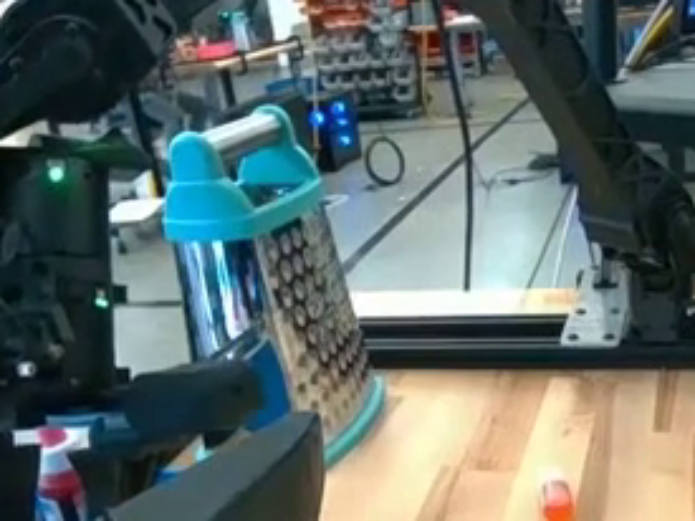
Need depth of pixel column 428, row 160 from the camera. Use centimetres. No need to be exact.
497 cm, roughly.
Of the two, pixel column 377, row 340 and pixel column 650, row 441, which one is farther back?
pixel column 377, row 340
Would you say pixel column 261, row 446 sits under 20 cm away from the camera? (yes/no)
yes
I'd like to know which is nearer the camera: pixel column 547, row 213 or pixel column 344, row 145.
Pixel column 547, row 213 is in front.
